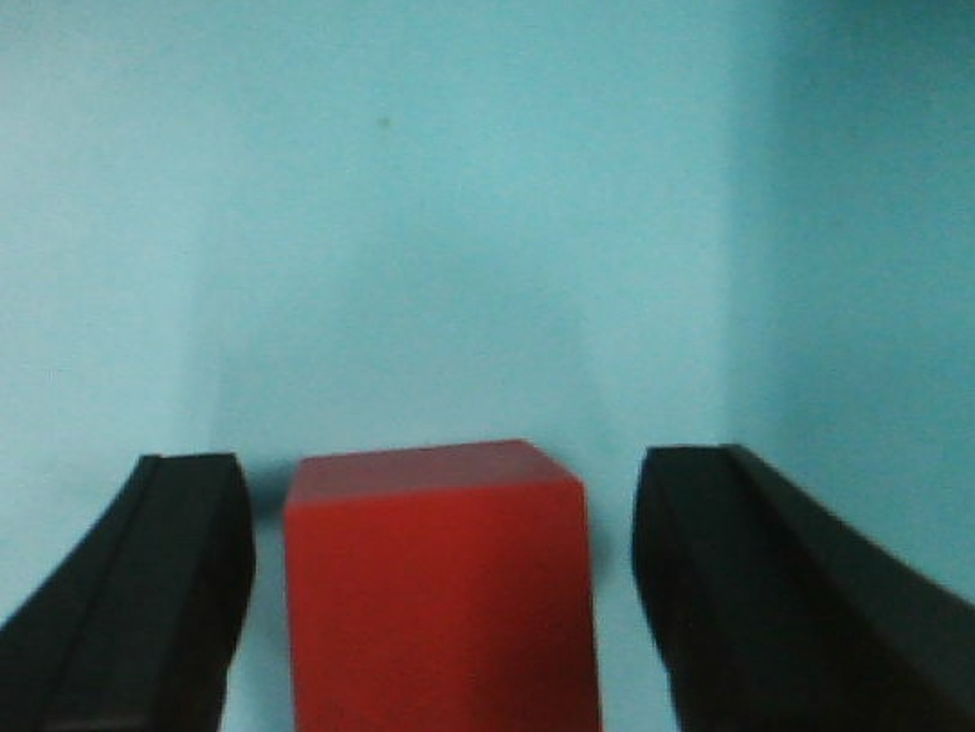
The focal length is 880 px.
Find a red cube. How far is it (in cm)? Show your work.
Position in the image: (438, 559)
Endpoints: (288, 603), (590, 583)
Apparent size = sqrt((590 - 288)^2 + (603 - 583)^2) = 303 px
Real size ≈ 3.6 cm
Depth = focal length * real size / apparent size = 880 * 3.6 / 303 = 10.5 cm
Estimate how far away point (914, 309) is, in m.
0.153
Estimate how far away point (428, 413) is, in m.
0.143
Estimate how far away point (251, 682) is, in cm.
13.8
